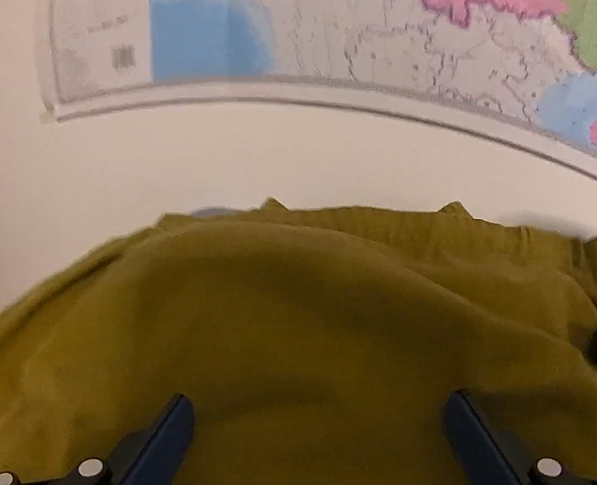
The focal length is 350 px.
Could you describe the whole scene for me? A large piece of mustard or olive-coloured cloth fills the lower part of the view, with soft folds and a gathered-looking top edge. Behind it is a plain pale wall with part of a colourful map on it. Two dark gripper fingers reach in from the bottom corners.
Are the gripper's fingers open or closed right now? Open
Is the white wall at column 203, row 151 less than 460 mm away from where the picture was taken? yes
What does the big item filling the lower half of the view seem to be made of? Soft fabric
